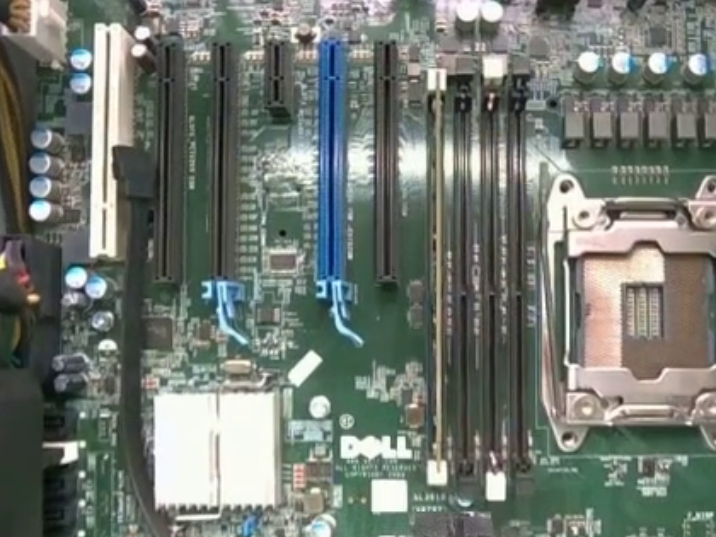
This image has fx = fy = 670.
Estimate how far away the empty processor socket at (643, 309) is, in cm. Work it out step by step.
True span ≈ 8.4 cm
Edge pixels: (643, 199), (645, 426)
Span in pixels = sqrt((645 - 643)^2 + (426 - 199)^2) = 227 px
Distance from the camera = focal length * true span / span in pixels = 670 * 8.4 / 227 = 24.8 cm
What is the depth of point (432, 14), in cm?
25.7
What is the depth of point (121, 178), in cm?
23.3
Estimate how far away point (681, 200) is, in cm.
24.9
